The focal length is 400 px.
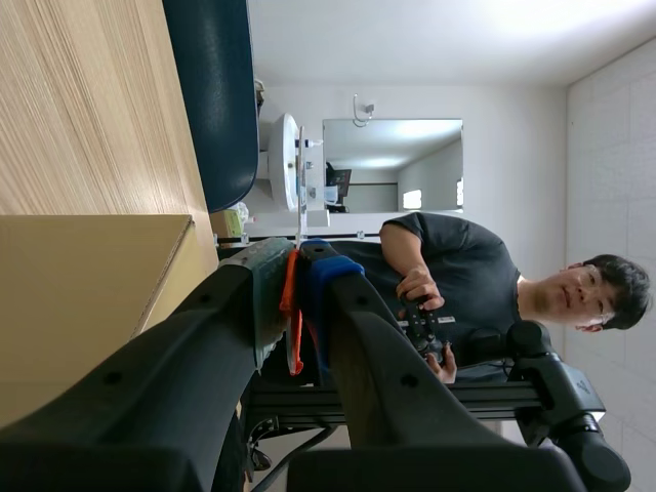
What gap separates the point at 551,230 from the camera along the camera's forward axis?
2.674m

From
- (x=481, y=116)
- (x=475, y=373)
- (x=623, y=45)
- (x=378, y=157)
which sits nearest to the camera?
(x=475, y=373)

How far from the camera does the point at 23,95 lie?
0.222m

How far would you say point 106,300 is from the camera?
6.16 inches

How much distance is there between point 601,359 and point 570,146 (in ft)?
4.423

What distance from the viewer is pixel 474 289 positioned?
1.058 metres

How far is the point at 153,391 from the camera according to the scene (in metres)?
0.063

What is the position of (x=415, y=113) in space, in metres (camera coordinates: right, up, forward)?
(0.546, 0.871, 2.675)

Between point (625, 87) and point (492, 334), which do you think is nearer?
point (492, 334)

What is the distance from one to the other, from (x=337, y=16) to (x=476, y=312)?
5.039ft

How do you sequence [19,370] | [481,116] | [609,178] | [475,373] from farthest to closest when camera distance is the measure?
[481,116] → [609,178] → [475,373] → [19,370]

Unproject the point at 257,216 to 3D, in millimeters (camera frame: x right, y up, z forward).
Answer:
(-486, 170, 2566)

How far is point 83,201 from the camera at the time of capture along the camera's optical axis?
27.9 cm

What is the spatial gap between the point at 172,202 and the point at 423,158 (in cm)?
289.0

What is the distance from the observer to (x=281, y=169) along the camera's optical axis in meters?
2.367

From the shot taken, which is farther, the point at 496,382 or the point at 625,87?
the point at 625,87

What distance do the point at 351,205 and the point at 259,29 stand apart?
1.520 meters

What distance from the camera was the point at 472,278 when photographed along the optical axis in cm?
106.2

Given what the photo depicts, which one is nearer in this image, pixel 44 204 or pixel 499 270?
pixel 44 204

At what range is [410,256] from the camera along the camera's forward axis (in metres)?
1.002

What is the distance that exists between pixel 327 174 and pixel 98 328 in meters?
2.840

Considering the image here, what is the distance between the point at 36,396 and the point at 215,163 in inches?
18.92

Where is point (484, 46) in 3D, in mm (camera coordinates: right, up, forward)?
(797, 1045, 2106)
